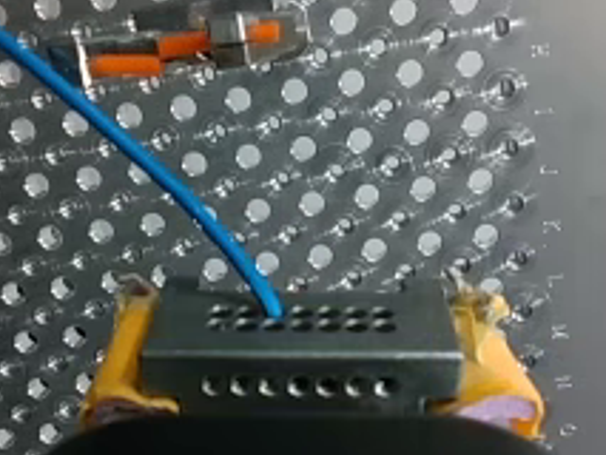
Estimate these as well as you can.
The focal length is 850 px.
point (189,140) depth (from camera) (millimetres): 334
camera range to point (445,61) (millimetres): 318
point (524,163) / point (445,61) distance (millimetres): 48
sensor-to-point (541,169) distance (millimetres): 323
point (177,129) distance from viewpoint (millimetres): 334
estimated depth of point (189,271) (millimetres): 329
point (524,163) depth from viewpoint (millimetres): 323
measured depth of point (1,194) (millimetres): 324
